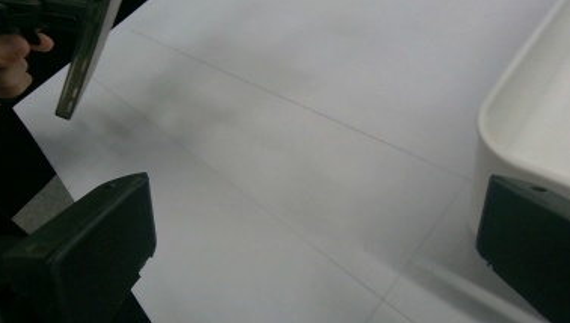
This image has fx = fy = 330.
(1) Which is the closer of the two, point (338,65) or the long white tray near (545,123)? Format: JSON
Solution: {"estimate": "long white tray near (545,123)"}
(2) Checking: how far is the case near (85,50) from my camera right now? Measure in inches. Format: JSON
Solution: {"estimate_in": 8.9}
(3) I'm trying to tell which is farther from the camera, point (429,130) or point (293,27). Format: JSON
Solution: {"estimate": "point (293,27)"}
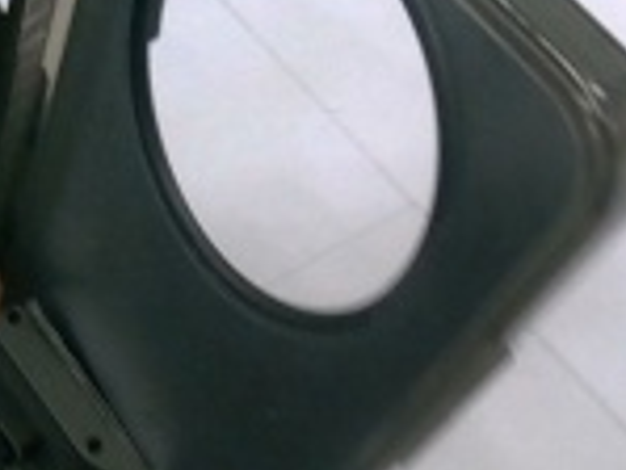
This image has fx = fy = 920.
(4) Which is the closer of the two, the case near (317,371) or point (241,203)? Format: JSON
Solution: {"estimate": "case near (317,371)"}
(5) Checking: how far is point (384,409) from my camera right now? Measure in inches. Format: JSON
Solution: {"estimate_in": 4.4}
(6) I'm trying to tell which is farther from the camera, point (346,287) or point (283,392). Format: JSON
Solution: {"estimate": "point (346,287)"}
